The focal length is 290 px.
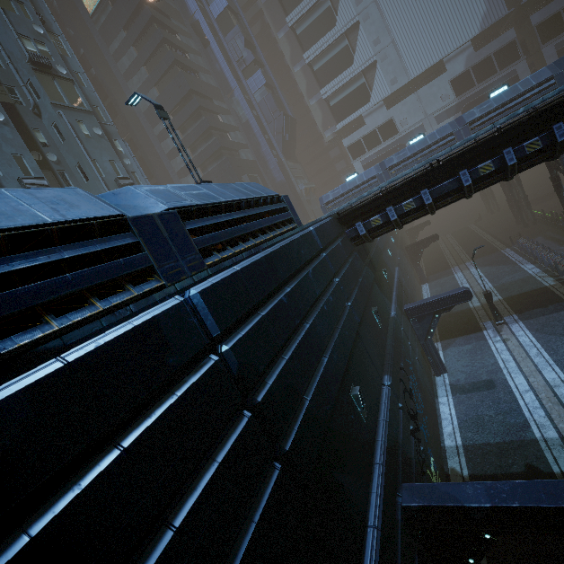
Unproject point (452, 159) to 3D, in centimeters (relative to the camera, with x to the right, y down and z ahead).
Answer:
(598, -431, 1012)

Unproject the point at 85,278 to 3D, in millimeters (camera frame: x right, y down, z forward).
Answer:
(-2308, -36, 3369)

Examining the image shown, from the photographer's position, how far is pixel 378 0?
1595 inches

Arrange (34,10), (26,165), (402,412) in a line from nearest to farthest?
(402,412)
(26,165)
(34,10)

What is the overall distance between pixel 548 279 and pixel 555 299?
138 inches

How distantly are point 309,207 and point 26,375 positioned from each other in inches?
1903

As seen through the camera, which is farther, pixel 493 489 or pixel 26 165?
pixel 26 165

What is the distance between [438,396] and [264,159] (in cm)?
4092

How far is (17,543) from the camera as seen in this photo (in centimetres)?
195

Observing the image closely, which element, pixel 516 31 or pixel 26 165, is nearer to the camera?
pixel 26 165

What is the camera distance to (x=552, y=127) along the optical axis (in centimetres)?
901

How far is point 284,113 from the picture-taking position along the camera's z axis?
149 ft

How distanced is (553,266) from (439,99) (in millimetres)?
31096

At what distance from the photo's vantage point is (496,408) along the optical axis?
1406 centimetres

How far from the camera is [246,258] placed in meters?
6.28

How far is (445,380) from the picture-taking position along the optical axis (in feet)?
57.4

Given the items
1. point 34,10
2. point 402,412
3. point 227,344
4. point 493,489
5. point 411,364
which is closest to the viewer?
point 227,344

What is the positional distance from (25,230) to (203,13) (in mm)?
57290

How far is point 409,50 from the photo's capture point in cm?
4098

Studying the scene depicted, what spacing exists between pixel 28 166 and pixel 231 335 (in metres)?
19.8

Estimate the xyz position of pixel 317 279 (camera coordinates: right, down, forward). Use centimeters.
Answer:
(99, -6, 802)

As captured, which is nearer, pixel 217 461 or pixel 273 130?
pixel 217 461

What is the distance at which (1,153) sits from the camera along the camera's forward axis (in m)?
15.6
